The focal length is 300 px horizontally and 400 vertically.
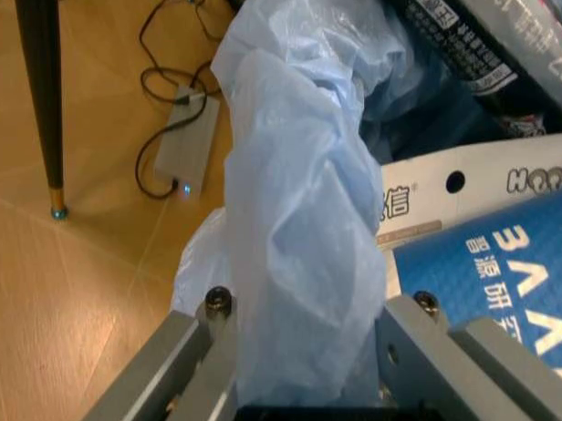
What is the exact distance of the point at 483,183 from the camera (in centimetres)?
11.0

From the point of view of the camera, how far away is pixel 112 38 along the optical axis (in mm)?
944

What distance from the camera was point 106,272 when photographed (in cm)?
71.8

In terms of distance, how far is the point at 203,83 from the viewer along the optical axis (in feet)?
3.332

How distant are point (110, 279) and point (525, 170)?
0.799m

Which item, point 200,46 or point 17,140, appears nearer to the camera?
point 17,140

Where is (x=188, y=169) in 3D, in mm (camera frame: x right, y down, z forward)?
(-266, -87, 855)

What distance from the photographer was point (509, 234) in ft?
0.335

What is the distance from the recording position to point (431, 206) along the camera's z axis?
0.384 ft

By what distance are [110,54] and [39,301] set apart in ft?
1.924

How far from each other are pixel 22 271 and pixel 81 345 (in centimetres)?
18.4

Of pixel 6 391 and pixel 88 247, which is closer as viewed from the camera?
pixel 6 391

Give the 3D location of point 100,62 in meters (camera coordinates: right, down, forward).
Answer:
(-0.551, -0.340, 0.902)

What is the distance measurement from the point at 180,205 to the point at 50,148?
1.061ft

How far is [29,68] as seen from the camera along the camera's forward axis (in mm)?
463

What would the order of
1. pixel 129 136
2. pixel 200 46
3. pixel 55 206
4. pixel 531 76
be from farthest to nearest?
1. pixel 200 46
2. pixel 129 136
3. pixel 55 206
4. pixel 531 76

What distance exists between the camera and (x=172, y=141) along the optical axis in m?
0.868

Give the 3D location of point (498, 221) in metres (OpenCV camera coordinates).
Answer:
(0.075, 0.003, 0.103)

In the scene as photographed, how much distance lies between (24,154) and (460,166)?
0.953 meters

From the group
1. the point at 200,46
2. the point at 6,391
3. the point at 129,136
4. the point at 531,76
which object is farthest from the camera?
the point at 200,46

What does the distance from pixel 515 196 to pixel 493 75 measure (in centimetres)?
3.4

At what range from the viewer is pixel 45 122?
20.94 inches

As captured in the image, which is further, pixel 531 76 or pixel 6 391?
pixel 6 391
